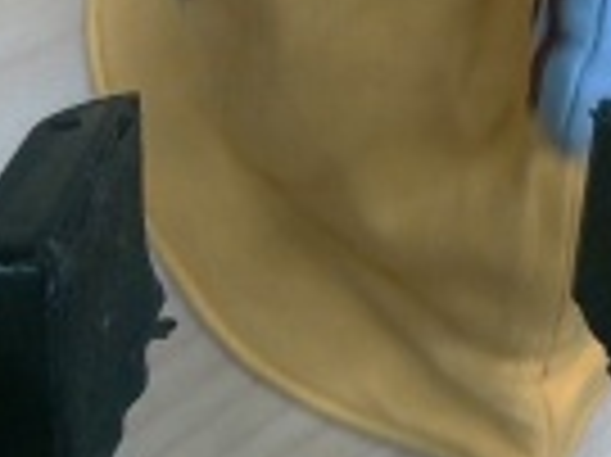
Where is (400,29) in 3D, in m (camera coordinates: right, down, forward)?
(0.016, -0.034, 0.166)

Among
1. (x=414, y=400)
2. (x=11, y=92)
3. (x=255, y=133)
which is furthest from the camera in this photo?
(x=11, y=92)

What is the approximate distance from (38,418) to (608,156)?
59 mm

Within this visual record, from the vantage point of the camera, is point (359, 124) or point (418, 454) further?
point (418, 454)

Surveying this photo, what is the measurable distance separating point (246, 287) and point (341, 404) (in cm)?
3.6

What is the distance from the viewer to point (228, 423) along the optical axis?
0.802 feet

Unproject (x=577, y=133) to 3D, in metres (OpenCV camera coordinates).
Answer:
(0.037, -0.013, 0.134)

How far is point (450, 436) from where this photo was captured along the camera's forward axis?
0.228m

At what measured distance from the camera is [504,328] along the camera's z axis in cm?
19.4

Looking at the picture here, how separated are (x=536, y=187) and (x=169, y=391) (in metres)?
0.117

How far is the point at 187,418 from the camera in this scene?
244mm

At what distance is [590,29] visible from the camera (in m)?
0.128

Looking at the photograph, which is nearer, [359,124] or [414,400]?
[359,124]

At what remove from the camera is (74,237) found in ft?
0.258

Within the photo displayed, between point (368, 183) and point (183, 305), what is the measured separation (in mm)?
81

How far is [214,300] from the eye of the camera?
245 mm

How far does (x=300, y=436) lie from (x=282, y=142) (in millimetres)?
83

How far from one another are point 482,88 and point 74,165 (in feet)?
0.307

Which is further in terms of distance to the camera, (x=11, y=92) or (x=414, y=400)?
(x=11, y=92)

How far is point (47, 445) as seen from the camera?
7.8 centimetres

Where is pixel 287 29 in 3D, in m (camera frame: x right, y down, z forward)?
(-0.003, -0.036, 0.174)

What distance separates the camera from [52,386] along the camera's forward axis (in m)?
0.076

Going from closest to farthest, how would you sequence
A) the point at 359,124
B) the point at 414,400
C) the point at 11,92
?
1. the point at 359,124
2. the point at 414,400
3. the point at 11,92
